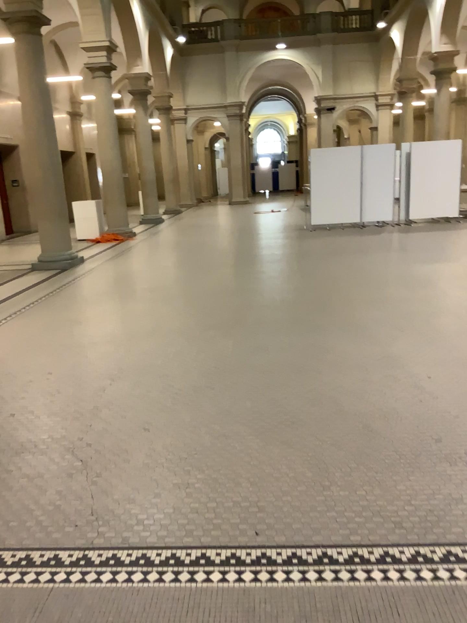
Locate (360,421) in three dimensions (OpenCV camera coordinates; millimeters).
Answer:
(783, 714, 3189)

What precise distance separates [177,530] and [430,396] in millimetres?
1991

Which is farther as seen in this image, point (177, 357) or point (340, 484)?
point (177, 357)

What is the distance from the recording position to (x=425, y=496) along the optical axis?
2.43 meters

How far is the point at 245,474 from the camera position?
8.84ft

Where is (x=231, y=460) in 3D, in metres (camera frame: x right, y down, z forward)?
(-0.01, 0.85, 2.84)

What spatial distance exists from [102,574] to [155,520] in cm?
35

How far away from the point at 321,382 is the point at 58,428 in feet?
6.03

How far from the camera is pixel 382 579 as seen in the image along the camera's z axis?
6.49 feet

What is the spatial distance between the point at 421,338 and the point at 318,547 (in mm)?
2840

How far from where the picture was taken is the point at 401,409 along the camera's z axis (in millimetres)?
3316

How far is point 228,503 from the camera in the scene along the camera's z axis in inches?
96.9

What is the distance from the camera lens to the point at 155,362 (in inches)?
173

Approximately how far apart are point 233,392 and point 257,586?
185cm

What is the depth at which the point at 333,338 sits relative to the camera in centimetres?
470

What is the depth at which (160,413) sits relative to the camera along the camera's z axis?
3.45m

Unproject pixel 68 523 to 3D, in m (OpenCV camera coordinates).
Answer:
(-0.76, 1.00, 2.39)

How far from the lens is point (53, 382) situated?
4.11 metres

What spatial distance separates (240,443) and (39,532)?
1.16 meters
